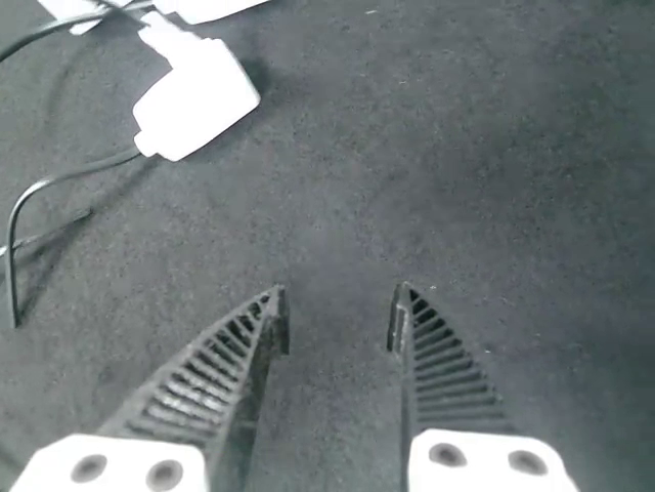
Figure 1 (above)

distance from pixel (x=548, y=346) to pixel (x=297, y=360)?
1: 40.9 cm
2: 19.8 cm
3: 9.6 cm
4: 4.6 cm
3
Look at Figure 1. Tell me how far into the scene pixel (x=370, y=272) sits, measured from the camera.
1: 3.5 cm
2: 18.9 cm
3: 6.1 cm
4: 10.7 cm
2
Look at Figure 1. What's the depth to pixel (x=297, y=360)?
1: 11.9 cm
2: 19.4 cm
2
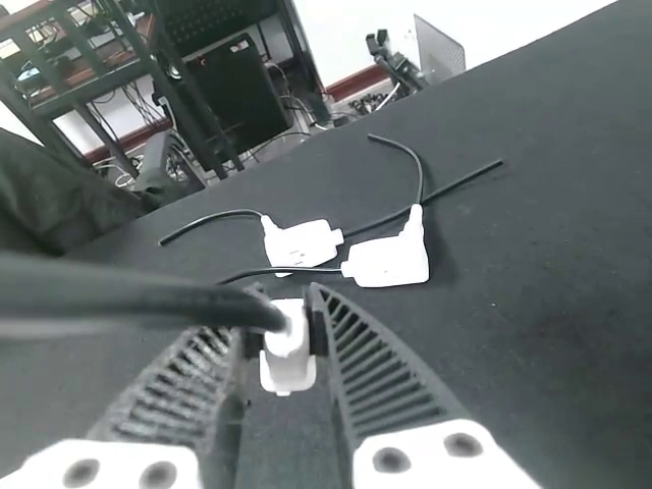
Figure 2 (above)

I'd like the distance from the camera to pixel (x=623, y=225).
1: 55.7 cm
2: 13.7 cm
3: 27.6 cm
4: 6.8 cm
3
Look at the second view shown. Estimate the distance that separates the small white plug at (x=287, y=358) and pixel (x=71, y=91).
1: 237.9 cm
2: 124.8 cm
2
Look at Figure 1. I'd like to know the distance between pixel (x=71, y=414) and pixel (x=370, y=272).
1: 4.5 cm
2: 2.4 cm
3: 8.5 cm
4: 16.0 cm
4
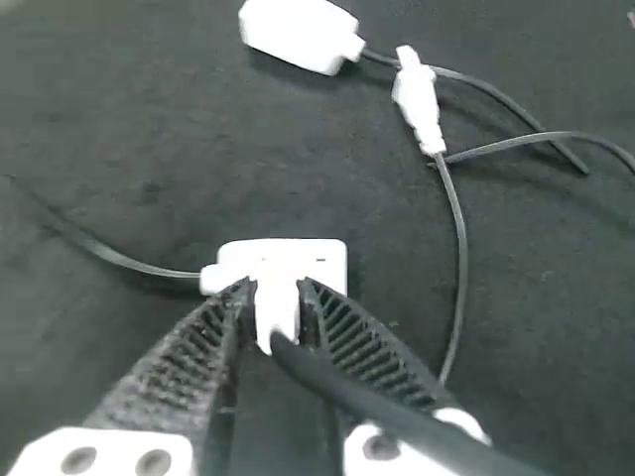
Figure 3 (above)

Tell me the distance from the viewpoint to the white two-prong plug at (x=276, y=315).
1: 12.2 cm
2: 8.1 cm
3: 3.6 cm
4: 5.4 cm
1
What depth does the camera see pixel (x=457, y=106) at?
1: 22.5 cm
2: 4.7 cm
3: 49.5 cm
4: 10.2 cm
1
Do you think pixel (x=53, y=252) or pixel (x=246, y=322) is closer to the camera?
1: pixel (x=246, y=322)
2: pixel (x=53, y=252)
1
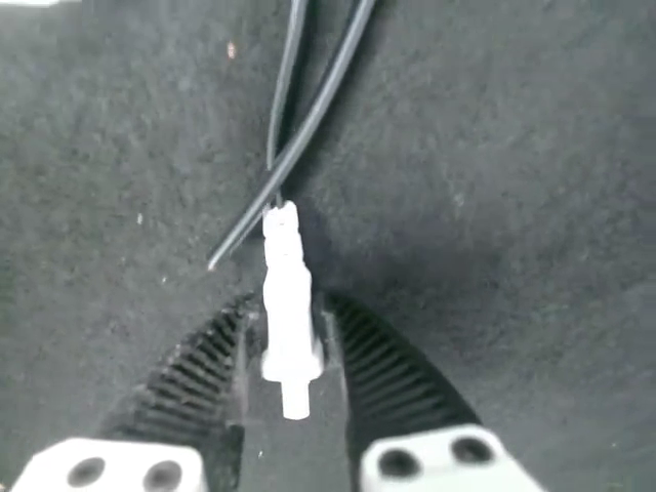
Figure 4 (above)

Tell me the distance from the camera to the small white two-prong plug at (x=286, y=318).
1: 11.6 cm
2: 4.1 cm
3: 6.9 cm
1
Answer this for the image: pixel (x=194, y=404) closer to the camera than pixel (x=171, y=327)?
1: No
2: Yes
2
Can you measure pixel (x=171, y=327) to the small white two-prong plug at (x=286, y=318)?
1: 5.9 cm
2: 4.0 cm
2
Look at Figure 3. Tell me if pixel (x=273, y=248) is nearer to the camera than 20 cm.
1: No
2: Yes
2
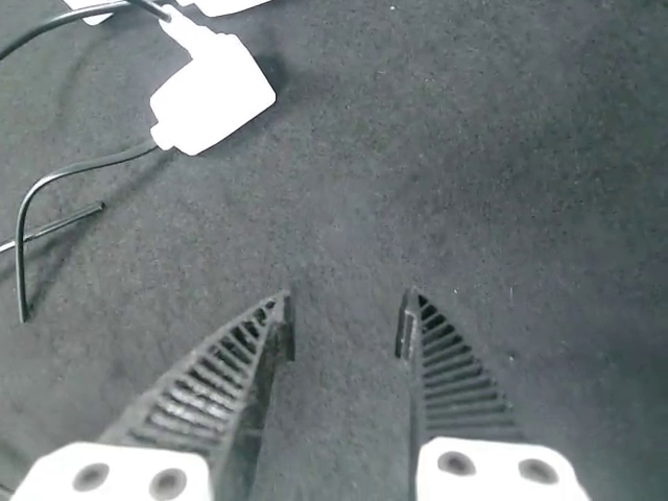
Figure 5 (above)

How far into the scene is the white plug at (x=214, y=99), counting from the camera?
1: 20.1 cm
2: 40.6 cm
1
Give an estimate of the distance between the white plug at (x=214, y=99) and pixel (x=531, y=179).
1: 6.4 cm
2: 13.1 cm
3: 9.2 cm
2
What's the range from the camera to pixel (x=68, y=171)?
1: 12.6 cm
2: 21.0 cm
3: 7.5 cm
2
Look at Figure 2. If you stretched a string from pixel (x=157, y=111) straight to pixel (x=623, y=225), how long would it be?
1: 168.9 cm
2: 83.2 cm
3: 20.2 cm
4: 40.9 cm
1
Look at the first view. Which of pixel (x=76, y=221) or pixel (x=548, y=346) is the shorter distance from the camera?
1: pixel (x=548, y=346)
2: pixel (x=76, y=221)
1
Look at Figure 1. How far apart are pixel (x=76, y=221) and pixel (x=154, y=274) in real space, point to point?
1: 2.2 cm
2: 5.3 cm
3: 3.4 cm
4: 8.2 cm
2
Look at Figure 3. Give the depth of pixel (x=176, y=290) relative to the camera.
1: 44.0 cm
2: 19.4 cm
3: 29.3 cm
2
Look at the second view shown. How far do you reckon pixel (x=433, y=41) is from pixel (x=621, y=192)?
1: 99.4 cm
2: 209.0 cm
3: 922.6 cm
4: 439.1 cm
1
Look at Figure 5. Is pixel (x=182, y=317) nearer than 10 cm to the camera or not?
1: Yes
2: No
2
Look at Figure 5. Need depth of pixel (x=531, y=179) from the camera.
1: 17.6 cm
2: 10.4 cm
1
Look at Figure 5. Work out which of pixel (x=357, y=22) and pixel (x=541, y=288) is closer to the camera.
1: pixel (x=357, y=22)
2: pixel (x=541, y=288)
2
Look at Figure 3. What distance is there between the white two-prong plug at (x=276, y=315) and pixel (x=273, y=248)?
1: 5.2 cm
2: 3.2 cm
1
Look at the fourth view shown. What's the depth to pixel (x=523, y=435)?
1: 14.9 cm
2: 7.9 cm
1
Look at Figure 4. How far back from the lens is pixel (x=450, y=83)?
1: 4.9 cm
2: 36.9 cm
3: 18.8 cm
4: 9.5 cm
4
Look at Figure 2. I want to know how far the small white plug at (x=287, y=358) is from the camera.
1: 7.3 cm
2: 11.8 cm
2
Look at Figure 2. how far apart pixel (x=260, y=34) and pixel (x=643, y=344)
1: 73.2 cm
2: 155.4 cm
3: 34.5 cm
2
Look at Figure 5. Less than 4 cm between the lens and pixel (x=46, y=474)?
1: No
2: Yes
1
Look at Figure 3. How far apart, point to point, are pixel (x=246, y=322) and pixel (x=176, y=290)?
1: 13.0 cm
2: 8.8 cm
2
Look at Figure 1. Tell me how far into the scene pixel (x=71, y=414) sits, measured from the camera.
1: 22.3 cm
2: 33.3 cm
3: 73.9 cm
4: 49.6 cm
1
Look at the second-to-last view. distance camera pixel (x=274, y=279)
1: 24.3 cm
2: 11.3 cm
2
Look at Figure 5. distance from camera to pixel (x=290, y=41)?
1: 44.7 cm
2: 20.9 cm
2
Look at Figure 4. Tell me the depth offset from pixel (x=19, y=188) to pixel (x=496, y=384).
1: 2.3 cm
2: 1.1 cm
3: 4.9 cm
1
